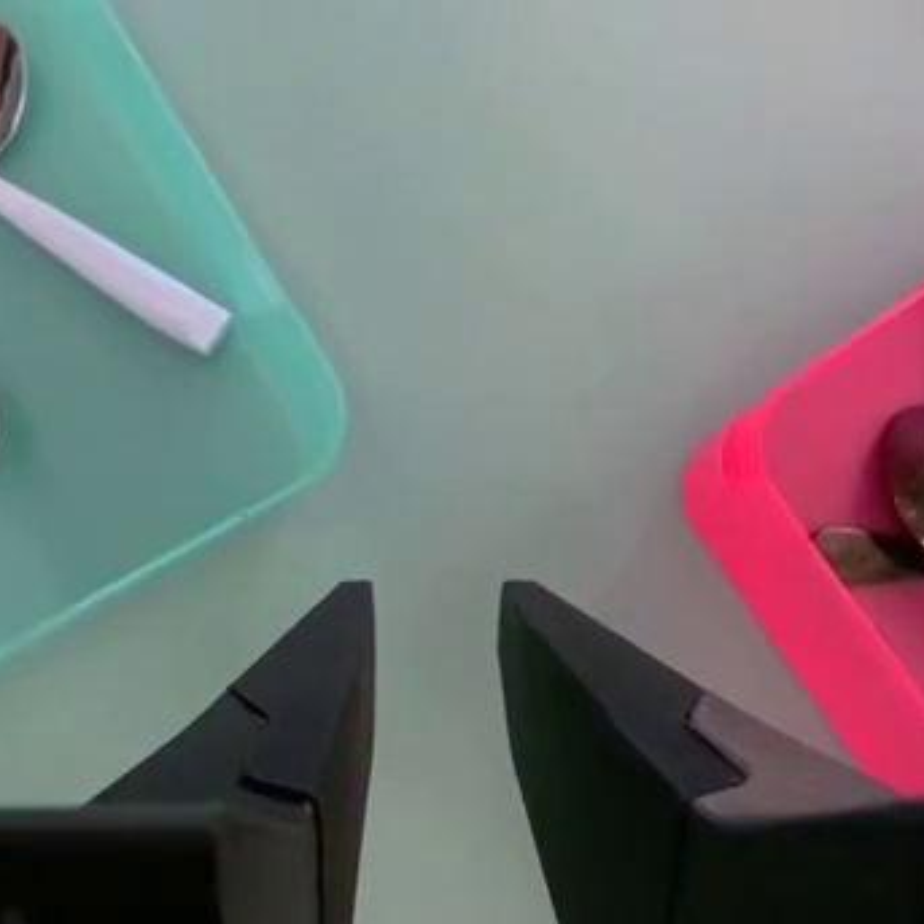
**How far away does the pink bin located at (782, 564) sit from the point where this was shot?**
0.218 m

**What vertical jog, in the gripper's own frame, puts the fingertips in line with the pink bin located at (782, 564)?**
0.040 m down

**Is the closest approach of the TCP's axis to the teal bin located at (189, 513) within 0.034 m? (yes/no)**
No

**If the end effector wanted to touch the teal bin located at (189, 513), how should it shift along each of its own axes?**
0.063 m to the left, 0.042 m down, 0.139 m forward

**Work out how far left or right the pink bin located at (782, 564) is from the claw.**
0.091 m to the right

